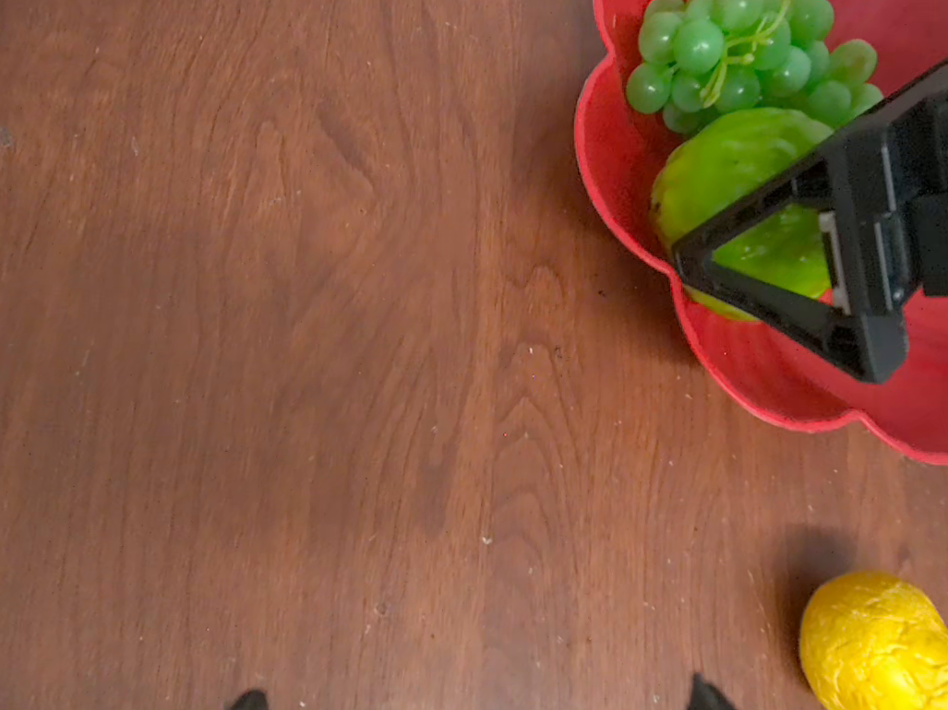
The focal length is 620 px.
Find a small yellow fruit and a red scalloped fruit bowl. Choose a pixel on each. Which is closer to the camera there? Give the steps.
Small yellow fruit: pixel (894, 676), depth ≈ 21.7 cm
Red scalloped fruit bowl: pixel (942, 411), depth ≈ 25.5 cm
Depths: 21.7 < 25.5
Closer: small yellow fruit
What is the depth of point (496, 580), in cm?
23.4
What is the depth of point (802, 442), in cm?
28.3
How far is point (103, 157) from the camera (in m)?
0.23
